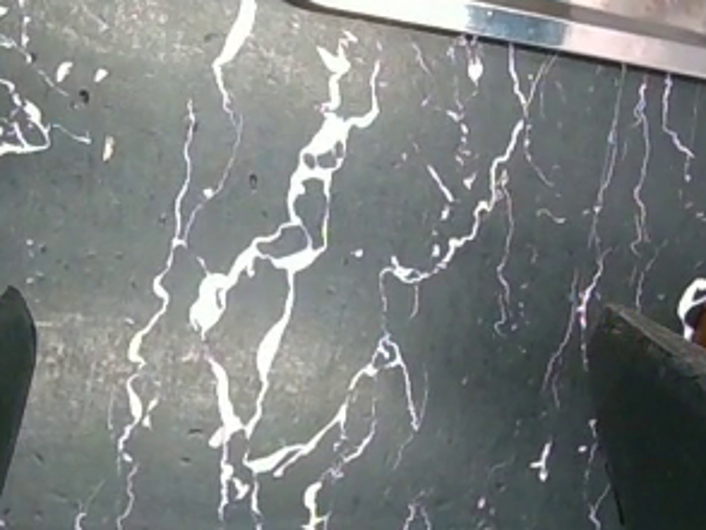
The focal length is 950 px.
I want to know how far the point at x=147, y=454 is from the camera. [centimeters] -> 32.8
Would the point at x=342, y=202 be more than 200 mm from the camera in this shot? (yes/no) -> Yes
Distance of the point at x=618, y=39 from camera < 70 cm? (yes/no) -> Yes
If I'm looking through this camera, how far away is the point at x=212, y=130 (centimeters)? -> 31.7
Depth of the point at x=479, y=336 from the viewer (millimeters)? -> 374
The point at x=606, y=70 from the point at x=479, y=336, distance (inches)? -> 4.6
